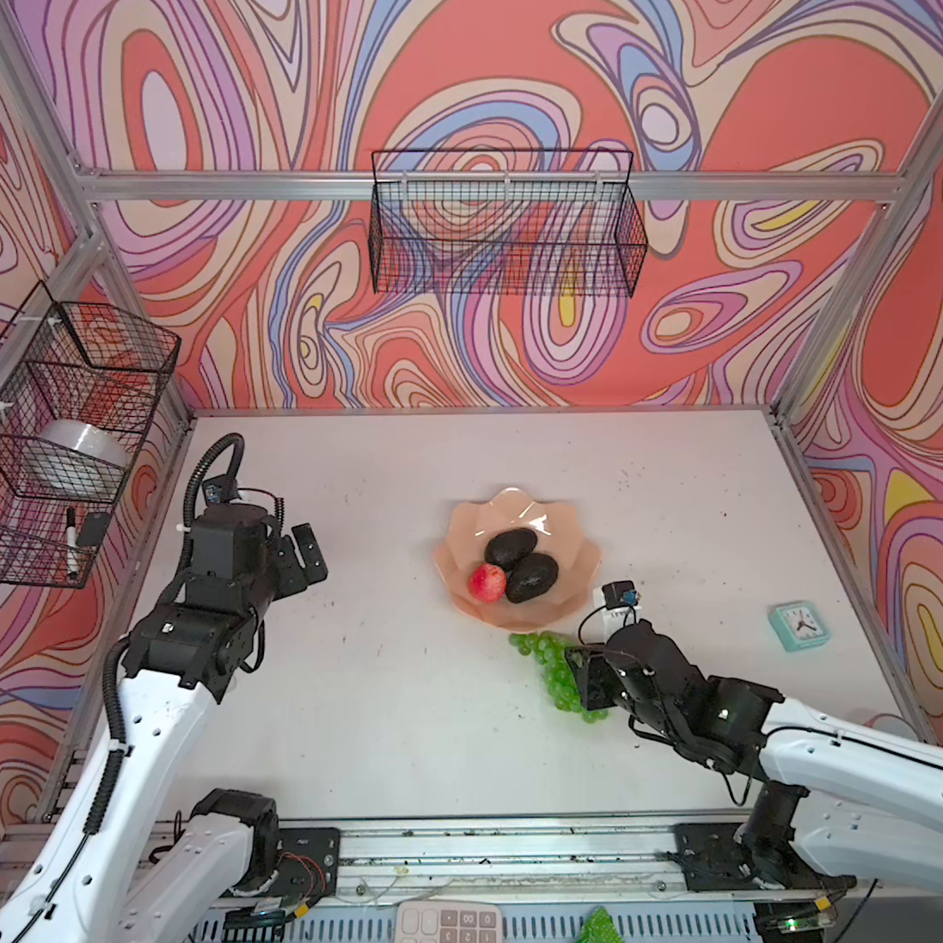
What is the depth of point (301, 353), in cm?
117.5
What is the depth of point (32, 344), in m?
0.78
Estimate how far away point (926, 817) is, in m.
0.48
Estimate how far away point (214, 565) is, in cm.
54.9
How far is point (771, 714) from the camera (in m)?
0.58
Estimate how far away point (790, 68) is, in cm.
82.9
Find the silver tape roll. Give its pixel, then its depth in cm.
(89, 437), 75.2 cm
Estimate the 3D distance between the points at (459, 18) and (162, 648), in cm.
80.2
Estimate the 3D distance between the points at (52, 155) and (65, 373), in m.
0.33
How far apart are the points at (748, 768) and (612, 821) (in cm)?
27.2
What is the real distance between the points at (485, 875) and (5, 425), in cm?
77.2
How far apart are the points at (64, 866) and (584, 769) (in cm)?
61.0
